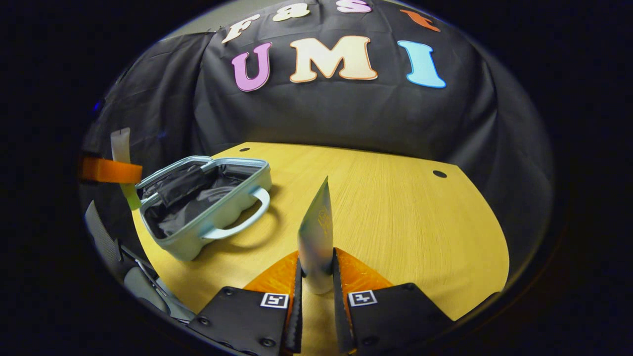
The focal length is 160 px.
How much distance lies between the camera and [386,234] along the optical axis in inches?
7.93

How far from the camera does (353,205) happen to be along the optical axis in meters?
0.25

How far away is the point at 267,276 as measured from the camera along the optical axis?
0.291 feet

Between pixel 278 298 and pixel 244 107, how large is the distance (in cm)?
47.1

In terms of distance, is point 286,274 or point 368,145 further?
point 368,145

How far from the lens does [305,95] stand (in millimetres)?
301

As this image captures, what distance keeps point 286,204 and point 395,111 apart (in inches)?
11.78

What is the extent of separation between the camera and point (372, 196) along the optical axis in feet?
0.87

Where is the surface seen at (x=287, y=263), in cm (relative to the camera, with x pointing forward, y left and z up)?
(11.1, 2.3, -7.4)

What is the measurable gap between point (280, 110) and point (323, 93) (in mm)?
114

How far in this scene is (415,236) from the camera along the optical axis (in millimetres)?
188

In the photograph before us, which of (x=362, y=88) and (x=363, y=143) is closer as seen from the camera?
(x=362, y=88)

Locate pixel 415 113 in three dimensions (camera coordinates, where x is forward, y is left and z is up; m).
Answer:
(0.252, -0.207, 0.161)

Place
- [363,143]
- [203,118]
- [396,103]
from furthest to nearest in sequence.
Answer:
1. [203,118]
2. [363,143]
3. [396,103]

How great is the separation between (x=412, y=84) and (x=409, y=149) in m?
0.17

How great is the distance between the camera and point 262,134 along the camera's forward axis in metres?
0.41

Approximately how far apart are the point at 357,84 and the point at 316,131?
154 mm

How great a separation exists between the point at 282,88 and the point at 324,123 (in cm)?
14.3

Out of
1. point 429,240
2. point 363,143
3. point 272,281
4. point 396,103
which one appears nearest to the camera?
point 272,281

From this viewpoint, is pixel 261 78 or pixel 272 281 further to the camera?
pixel 261 78

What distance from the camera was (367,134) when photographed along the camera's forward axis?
12.50 inches

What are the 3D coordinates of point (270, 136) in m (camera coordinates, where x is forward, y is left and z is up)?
(0.410, 0.127, 0.144)

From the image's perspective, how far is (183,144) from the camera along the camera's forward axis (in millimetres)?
683
